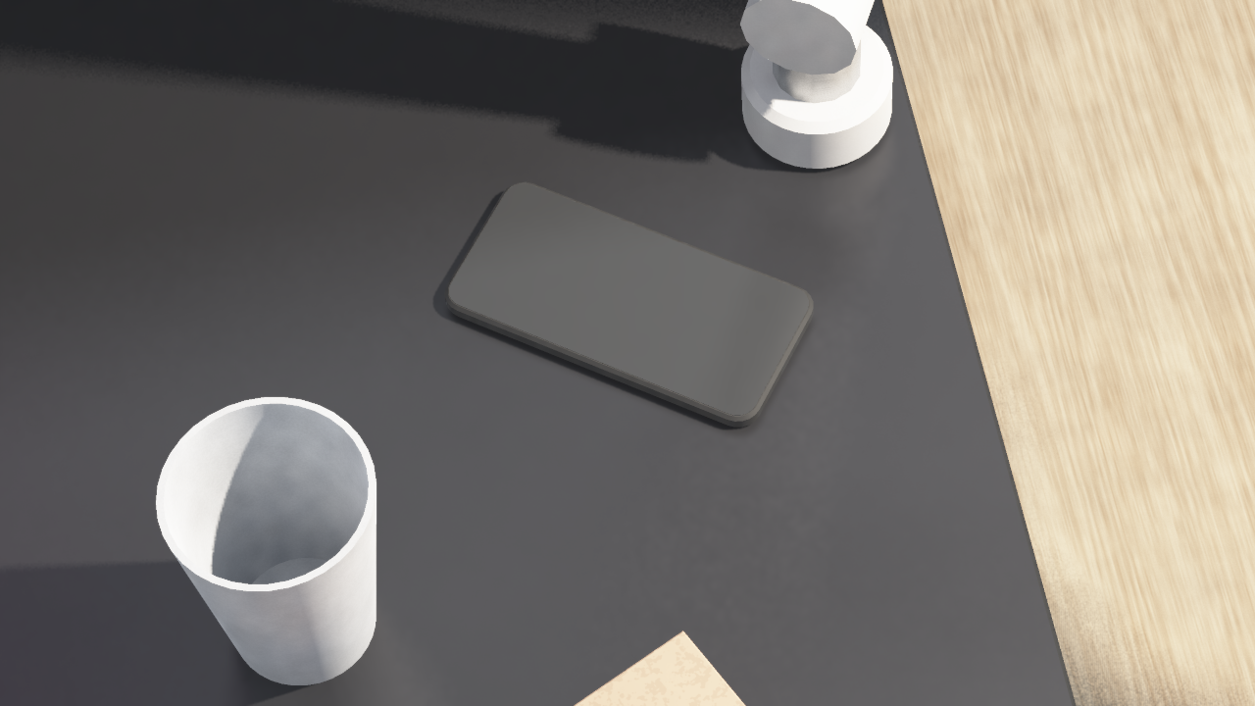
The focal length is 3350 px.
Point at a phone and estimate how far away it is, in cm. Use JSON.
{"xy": [630, 303], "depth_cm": 147.1}
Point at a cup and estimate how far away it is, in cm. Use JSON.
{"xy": [277, 525], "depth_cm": 139.7}
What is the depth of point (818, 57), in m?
1.442
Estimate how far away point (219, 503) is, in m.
1.364
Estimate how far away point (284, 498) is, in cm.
138.4
